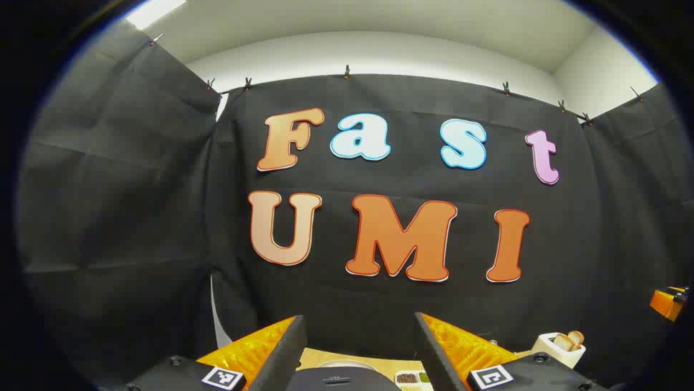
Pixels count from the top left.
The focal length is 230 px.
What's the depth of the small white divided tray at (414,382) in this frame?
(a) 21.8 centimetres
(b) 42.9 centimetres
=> (b)
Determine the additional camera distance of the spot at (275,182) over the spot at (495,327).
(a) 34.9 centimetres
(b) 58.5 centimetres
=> (a)
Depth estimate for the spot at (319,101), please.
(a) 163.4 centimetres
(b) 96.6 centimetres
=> (b)
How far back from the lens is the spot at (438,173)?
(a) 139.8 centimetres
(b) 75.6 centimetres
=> (b)
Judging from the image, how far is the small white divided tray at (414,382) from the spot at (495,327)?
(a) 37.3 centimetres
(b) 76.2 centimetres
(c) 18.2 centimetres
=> (a)
